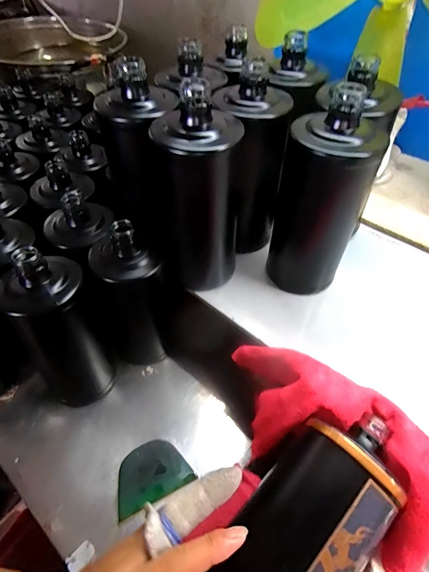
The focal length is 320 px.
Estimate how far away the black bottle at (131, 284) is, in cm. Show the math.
Endpoints: (112, 224), (161, 361)
Actual span ≈ 16.8 cm
Span in the image = √((161 - 112)² + (361 - 224)²) = 145 px
Distance = focal length × actual span / span in the image = 320 × 16.8 / 145 = 37.1 cm
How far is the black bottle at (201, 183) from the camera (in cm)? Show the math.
Endpoints: (196, 76), (196, 290)
Actual span ≈ 21.2 cm
Span in the image = 290 - 76 = 214 px
Distance = focal length × actual span / span in the image = 320 × 21.2 / 214 = 31.7 cm
